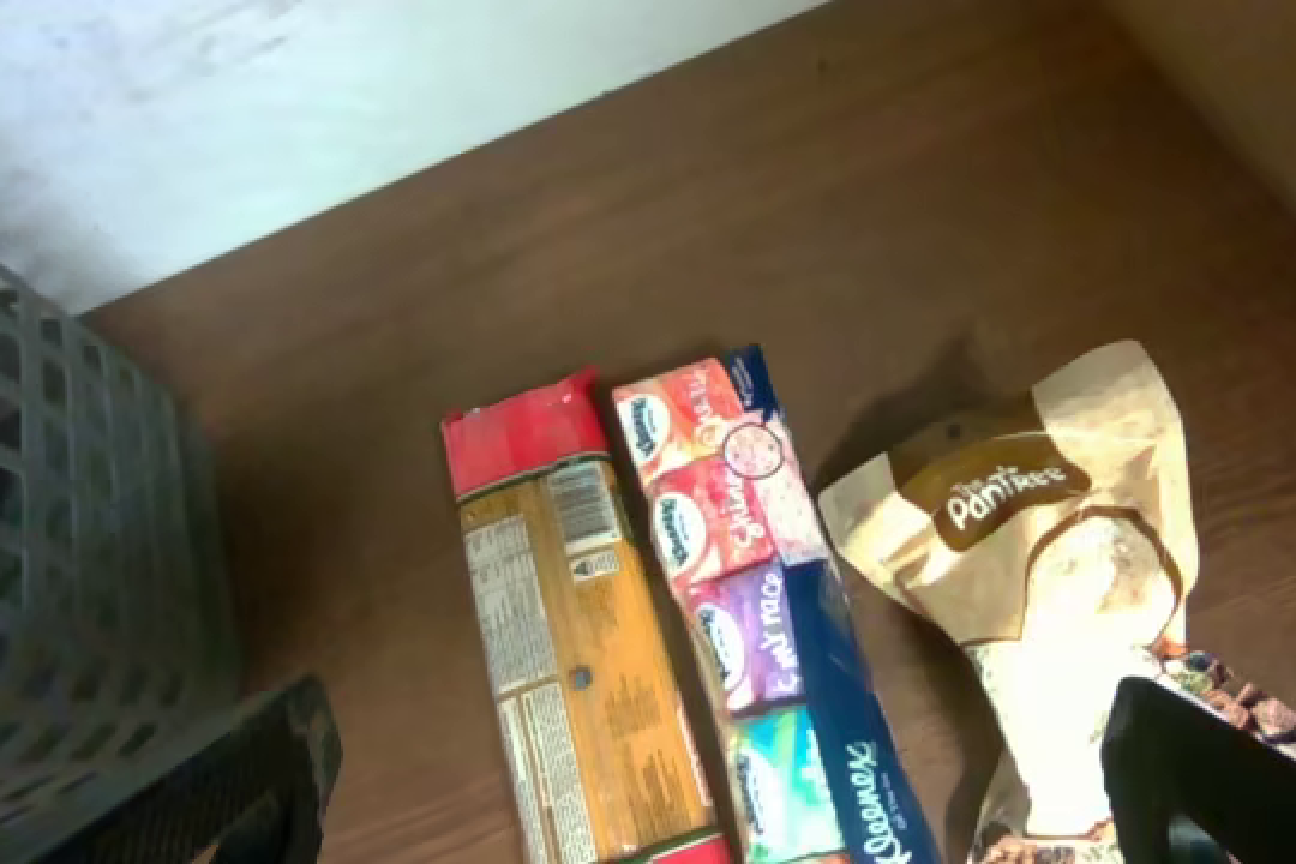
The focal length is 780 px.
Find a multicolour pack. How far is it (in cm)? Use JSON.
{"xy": [817, 781], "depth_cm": 28.2}
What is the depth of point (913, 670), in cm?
35.2
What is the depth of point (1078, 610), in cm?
30.6
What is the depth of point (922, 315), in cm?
42.6
